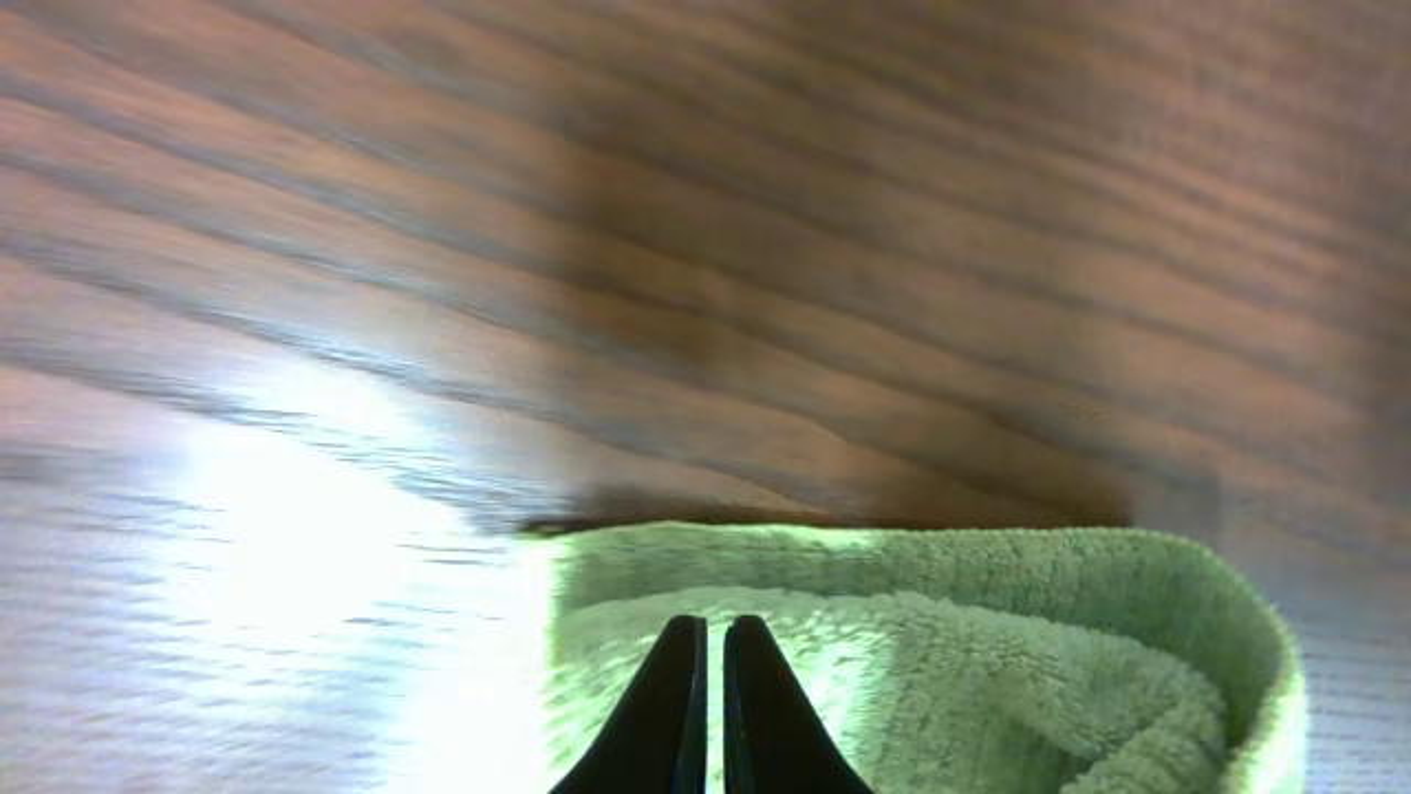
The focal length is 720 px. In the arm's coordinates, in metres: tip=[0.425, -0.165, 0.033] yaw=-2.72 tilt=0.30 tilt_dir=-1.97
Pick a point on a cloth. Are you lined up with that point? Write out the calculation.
Cloth: at (1026, 660)
Spot straight below the gripper: (658, 527)
Gap right in the image ≈ 0.073 m
Gap up in the image ≈ -0.030 m
Image right, in the arm's axes = (cos(yaw), sin(yaw)) = (cos(-2.72), sin(-2.72)) = (-0.912, -0.409)
Image up, in the arm's axes = (-sin(yaw), cos(yaw)) = (0.409, -0.912)
Move = gap right × image right + gap up × image up = 0.073 × (-0.912, -0.409) + (-0.030) × (0.409, -0.912) = (-0.079, -0.002) m
New position = tip + move = (0.425, -0.165) + (-0.079, -0.002) = (0.346, -0.167) m
Length of the move = √((-0.079)² + (-0.002)²) = 0.079 m
Lined up (within 0.02 m)? 0.079 ≥ 0.02, so no
